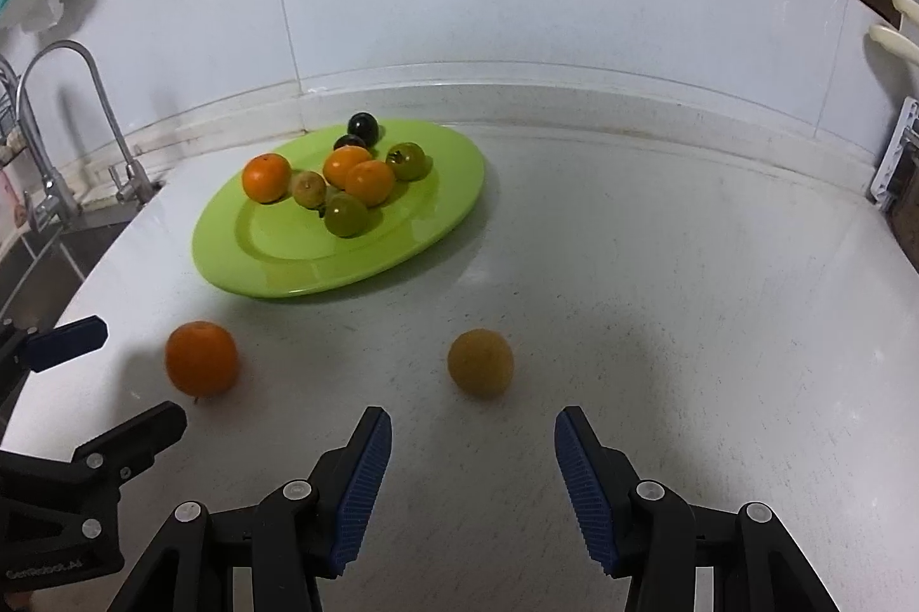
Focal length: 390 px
[request] If this image were projected onto a see-through screen, is the green plate at (253, 250) on the right or left for viewers on the projector's side?
[reply] Left.
[request] Does the yellow-brown round fruit at (479, 361) fail to be nearer the camera than the smooth orange citrus fruit at (370, 181)?
[reply] No.
